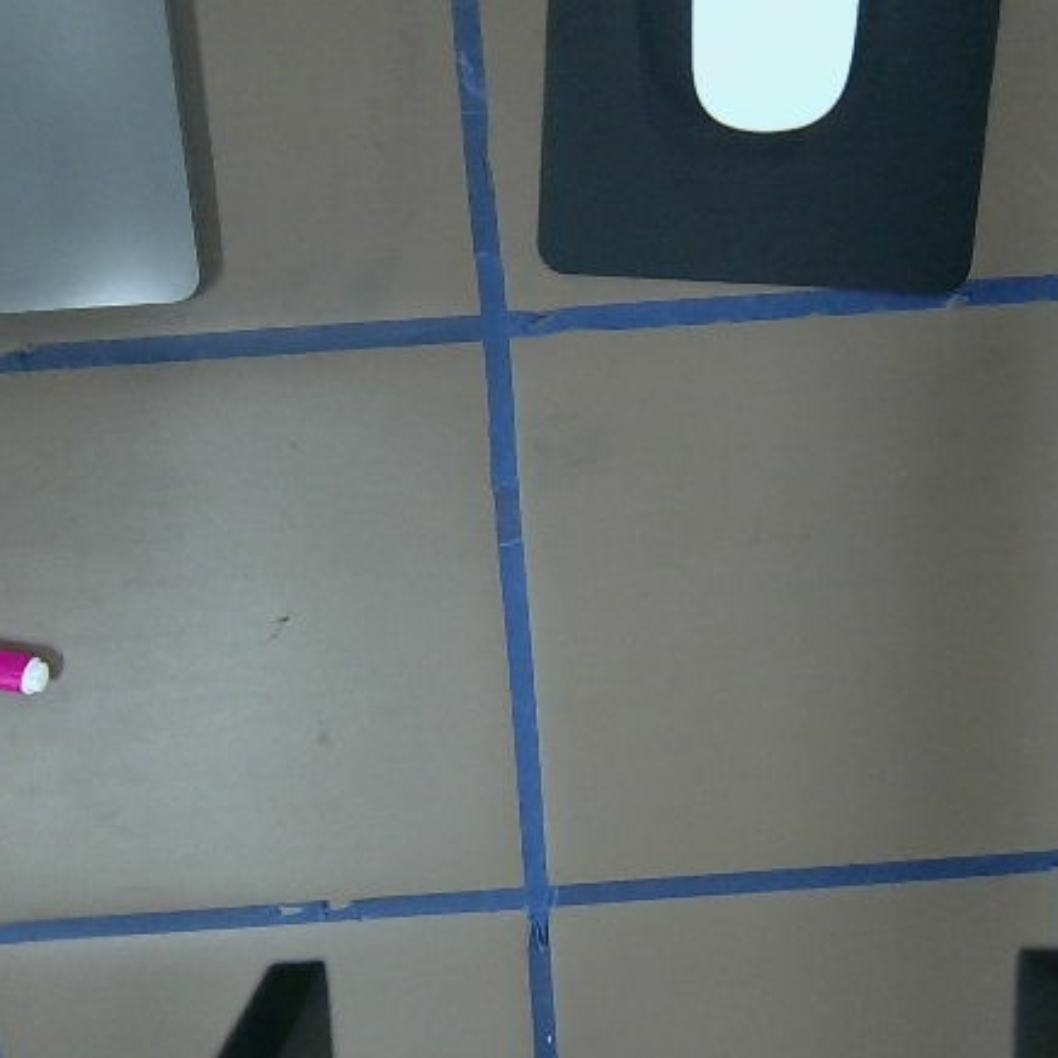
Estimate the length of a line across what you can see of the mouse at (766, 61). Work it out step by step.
True size: about 5.6 cm
Edge pixels: (692, 61), (850, 61)
Size in the image = 850 - 692 = 158 px
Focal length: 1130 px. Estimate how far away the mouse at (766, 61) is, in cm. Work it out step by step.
Distance = focal length * true size / size in the image = 1130 * 5.6 / 158 = 40.1 cm
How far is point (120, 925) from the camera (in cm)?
48.5
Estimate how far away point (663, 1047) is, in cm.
50.3
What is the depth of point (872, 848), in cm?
48.4
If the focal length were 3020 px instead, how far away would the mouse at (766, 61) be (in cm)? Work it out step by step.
Distance = focal length * true size / size in the image = 3020 * 5.6 / 158 = 107.0 cm
